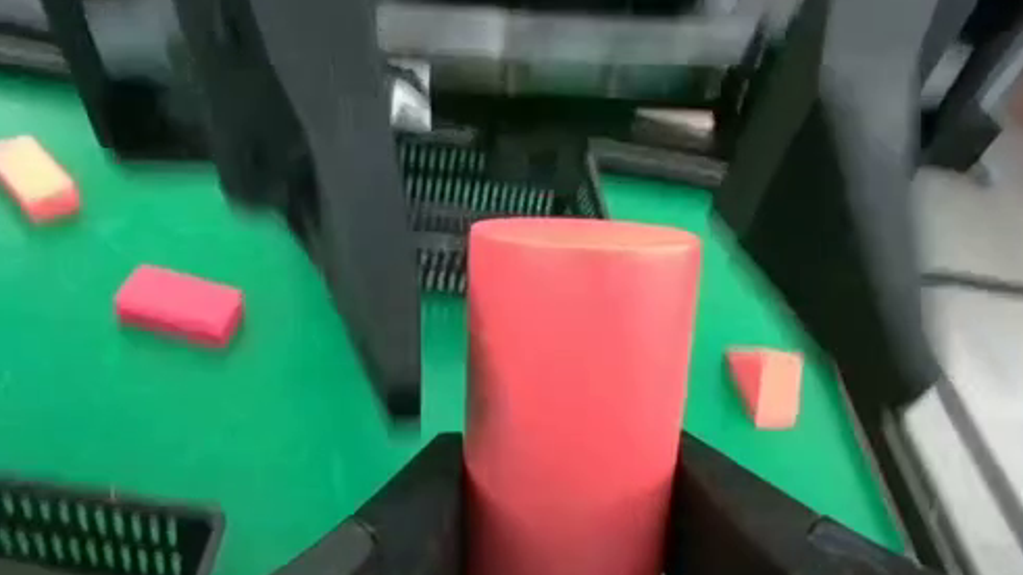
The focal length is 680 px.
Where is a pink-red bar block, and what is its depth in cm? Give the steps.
Location: (32, 176)
Edge pixels: (10, 196), (53, 160)
Size in pixels = √((53 − 10)² + (196 − 160)²) = 56 px
Physical size ≈ 3.5 cm
Depth = focal length × physical size / size in pixels = 680 × 3.5 / 56 = 42.5 cm
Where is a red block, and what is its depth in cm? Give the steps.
Location: (180, 305)
Edge pixels: (122, 289), (239, 321)
Size in pixels = √((239 − 122)² + (321 − 289)²) = 121 px
Physical size ≈ 6.5 cm
Depth = focal length × physical size / size in pixels = 680 × 6.5 / 121 = 36.5 cm
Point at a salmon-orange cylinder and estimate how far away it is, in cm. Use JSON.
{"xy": [582, 284], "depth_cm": 7.6}
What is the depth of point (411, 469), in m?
0.090
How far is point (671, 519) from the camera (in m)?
0.091
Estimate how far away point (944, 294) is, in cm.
207.3
